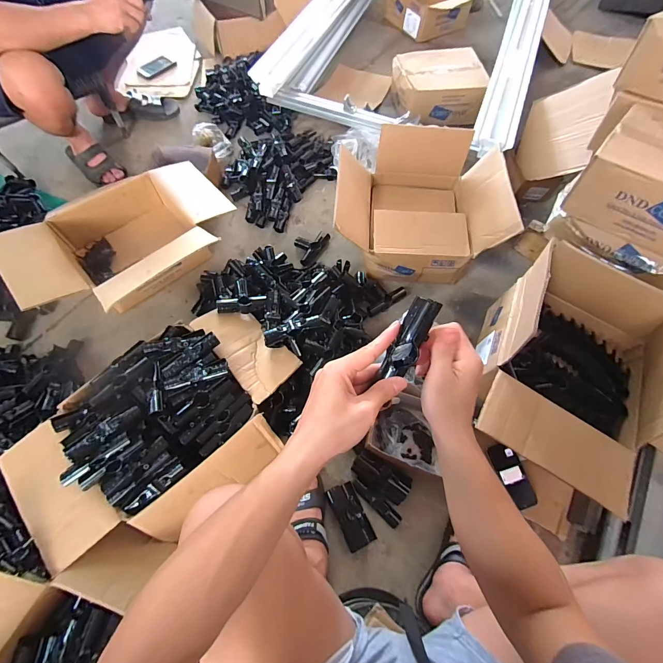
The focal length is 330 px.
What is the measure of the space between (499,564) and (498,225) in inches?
30.73

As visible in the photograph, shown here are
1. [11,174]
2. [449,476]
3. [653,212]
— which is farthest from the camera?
[11,174]

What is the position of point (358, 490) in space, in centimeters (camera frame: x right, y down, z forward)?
(6.1, 36.5, 75.6)

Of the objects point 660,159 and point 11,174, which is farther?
point 11,174

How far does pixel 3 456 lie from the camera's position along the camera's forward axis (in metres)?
0.64

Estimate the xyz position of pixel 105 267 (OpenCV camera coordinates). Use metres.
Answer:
(-0.665, -0.189, 0.968)

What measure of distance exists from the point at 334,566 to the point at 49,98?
1266 mm

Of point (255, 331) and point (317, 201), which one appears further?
point (317, 201)

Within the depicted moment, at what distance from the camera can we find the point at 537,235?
0.94 metres

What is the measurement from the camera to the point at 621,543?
0.70 metres

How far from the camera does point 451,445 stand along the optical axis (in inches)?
14.19

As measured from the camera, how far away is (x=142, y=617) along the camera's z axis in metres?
0.27

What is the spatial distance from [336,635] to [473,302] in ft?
2.87

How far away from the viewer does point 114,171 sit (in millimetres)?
1150

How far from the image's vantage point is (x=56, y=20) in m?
0.77

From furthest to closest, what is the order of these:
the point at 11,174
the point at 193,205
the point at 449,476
the point at 11,174
the point at 193,205
the point at 449,476

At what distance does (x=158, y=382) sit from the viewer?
0.68 m

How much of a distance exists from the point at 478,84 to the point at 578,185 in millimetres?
750

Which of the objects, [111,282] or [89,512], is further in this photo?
[111,282]

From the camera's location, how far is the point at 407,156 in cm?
103.1

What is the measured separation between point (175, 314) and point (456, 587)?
0.93 meters

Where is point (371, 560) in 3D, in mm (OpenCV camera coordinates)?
(87, 498, 715)

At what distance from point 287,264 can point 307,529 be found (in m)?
0.67
